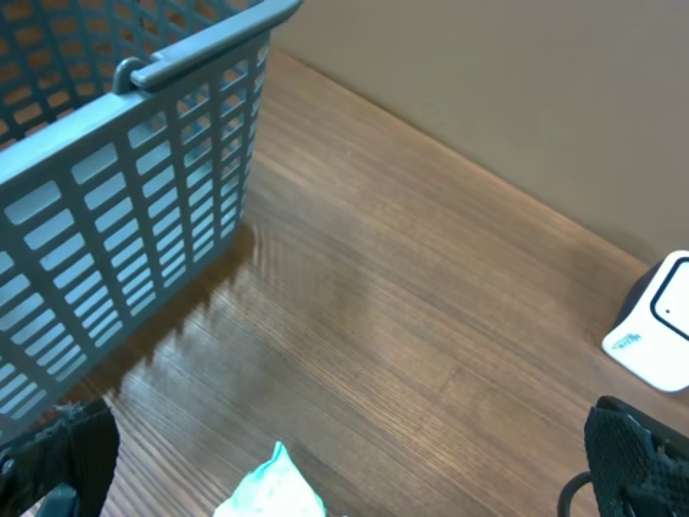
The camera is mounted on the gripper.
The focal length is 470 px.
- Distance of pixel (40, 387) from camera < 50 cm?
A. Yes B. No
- A. Yes
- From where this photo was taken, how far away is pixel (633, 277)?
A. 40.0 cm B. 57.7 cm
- B. 57.7 cm
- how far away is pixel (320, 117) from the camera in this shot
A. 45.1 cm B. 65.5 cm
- B. 65.5 cm
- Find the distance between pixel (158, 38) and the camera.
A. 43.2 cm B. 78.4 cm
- A. 43.2 cm
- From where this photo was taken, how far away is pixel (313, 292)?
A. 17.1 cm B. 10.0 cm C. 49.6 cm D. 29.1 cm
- C. 49.6 cm
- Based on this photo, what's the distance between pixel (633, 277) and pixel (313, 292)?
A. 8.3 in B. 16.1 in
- B. 16.1 in
